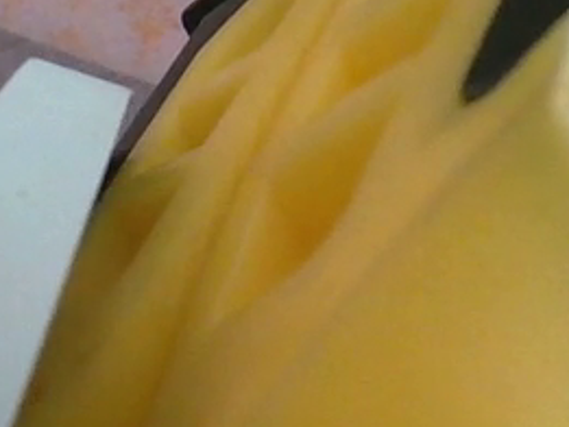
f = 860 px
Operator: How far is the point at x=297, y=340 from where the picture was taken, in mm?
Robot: The camera is 36 mm from the point at x=297, y=340.
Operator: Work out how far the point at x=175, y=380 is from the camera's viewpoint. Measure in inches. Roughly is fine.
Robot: Depth: 2 in.
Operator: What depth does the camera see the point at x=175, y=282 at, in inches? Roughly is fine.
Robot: Looks like 2 in.
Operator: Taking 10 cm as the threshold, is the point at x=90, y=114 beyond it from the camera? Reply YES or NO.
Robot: NO
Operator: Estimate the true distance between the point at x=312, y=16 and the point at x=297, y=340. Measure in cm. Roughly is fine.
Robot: About 4 cm, straight-line.
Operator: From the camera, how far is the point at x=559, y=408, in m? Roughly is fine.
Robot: The depth is 0.03 m.
